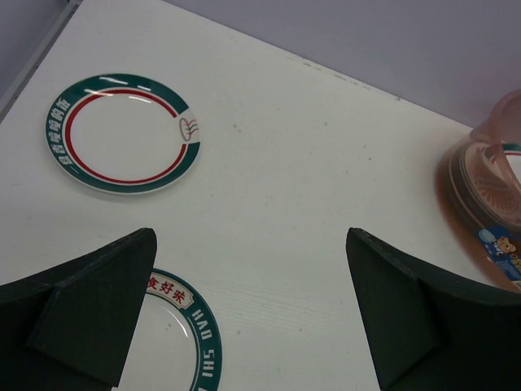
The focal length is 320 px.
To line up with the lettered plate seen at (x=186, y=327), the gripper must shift left.
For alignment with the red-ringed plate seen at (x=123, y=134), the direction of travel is left.
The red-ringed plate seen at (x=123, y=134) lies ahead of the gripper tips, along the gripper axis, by 11 inches.
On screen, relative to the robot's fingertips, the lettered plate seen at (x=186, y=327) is lower.
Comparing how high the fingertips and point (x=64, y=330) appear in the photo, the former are higher.
